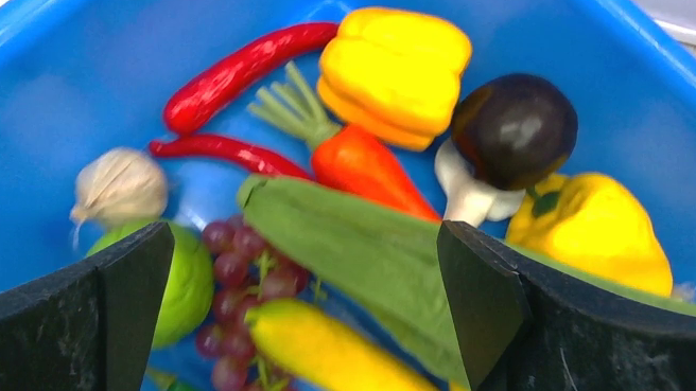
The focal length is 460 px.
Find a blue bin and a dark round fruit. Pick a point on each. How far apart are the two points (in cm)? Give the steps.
Blue bin: pixel (47, 88), depth ≈ 19.8 cm
Dark round fruit: pixel (516, 125), depth ≈ 23.4 cm
Difference in the image plane ≈ 21.8 cm
Depth difference = 23.4 − 19.8 = 3.6 cm
Total distance = √(difference in the image plane² + depth difference²) = √(21.8² + 3.6²) = 22.1 cm
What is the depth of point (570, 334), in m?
0.073
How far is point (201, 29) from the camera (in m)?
0.251
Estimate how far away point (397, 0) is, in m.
0.286
